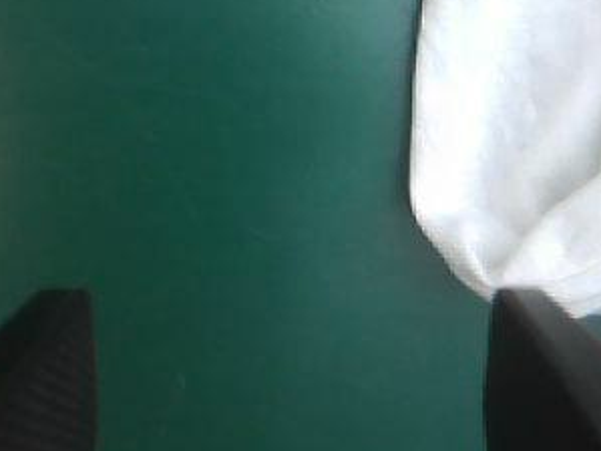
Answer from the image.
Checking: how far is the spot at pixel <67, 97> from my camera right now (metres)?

0.248 m

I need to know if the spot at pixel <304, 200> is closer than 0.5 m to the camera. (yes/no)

Yes

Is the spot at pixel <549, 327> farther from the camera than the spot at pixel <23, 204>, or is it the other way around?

The spot at pixel <23, 204>

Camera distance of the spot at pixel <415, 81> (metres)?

0.247 m

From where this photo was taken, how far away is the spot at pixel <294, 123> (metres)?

0.250 m

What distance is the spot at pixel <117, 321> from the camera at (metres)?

0.262 m

